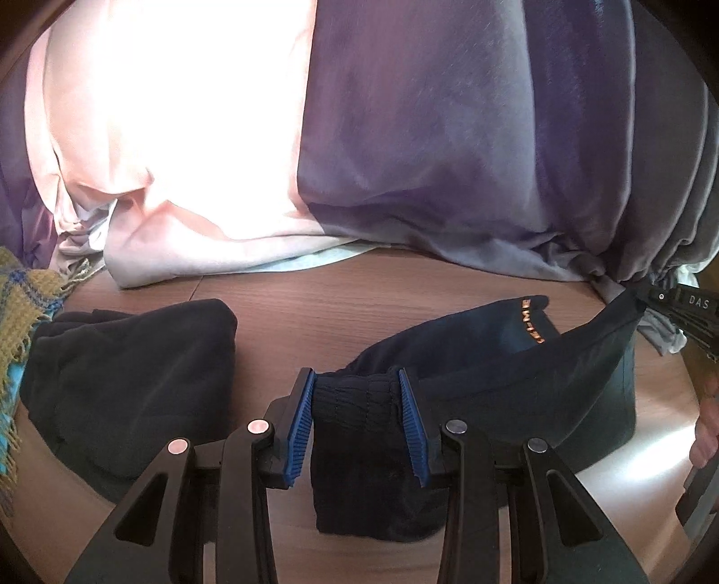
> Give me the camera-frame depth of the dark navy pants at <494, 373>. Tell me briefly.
Approximately 7.1 inches.
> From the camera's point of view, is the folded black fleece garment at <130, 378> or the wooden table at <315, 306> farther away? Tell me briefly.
I'd go with the wooden table.
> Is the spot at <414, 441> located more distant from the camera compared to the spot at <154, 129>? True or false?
false
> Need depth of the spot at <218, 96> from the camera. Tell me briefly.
Its depth is about 7.9 inches.
